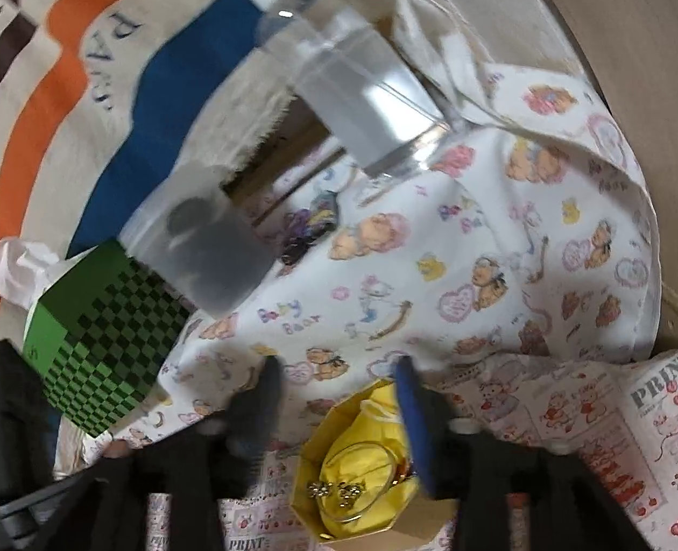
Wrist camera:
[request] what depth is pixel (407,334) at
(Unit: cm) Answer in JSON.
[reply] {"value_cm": 21.5}
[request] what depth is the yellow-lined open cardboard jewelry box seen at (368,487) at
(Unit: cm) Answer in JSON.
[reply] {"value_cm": 18.5}
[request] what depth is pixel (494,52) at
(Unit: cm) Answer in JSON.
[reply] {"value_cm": 17.6}
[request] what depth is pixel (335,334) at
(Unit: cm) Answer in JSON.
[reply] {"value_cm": 21.6}
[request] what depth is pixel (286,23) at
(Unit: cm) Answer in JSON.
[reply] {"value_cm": 16.6}
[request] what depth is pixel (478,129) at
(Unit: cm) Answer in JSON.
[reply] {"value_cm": 16.5}
